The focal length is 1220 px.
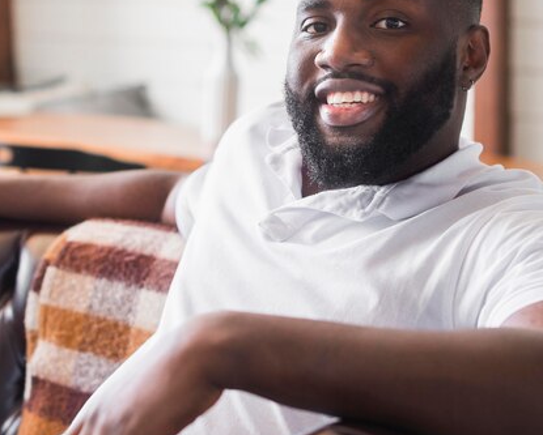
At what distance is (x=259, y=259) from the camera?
1441 millimetres

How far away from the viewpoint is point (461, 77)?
4.93 ft

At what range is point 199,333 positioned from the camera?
1.11m

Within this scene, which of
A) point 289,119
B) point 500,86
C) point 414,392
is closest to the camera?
point 414,392

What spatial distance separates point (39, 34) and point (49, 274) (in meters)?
3.22

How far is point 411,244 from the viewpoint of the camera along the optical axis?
4.40 feet

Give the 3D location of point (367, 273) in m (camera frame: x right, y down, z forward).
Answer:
(0.10, 0.06, 1.33)

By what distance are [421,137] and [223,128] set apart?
220cm

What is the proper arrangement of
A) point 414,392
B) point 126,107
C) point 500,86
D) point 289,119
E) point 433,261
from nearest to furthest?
1. point 414,392
2. point 433,261
3. point 289,119
4. point 500,86
5. point 126,107

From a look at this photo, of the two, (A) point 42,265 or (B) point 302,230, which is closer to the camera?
(B) point 302,230

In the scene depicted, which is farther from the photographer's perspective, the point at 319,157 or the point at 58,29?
the point at 58,29

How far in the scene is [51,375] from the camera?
173 cm

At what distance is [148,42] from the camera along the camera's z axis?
14.8ft

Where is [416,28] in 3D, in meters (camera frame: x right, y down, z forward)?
(0.17, -0.22, 1.43)

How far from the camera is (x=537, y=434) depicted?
1.04 meters

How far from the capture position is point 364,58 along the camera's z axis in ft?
4.69

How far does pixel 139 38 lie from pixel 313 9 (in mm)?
3128

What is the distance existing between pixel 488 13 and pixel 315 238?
225 cm

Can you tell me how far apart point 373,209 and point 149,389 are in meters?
0.42

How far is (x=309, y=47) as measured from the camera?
1.49 meters

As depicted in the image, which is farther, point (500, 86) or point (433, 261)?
point (500, 86)

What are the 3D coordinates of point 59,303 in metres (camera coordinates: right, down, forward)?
(-0.31, 0.13, 1.76)

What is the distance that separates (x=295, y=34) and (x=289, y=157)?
171 mm
